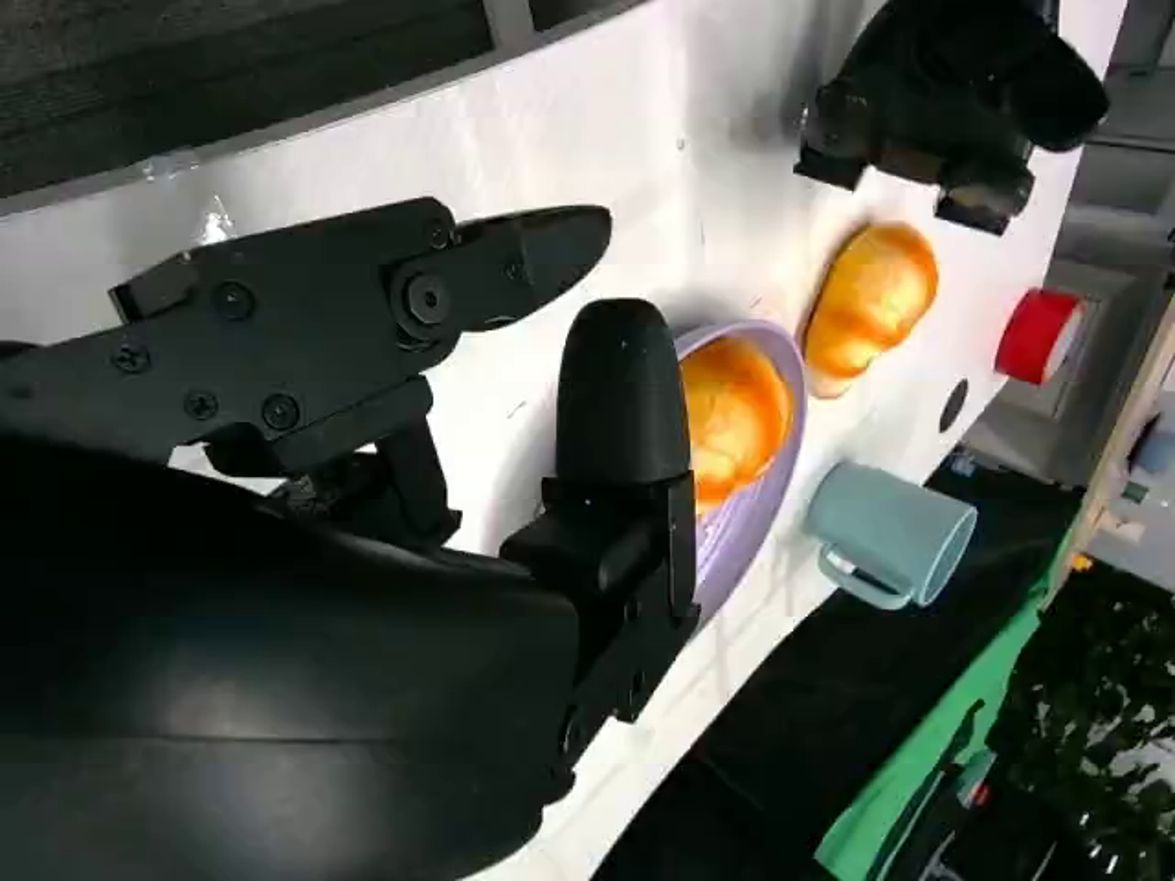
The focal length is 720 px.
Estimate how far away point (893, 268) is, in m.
0.382
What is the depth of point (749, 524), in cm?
41.7
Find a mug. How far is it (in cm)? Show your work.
Pixel: (891, 533)
Endpoints: (806, 510), (955, 568)
Size in pixels = sqrt((955 - 806)^2 + (568 - 510)^2) = 160 px
Physical size: about 10.8 cm
Distance from the camera = focal length * physical size / size in pixels = 720 * 10.8 / 160 = 48.6 cm
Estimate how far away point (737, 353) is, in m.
0.307
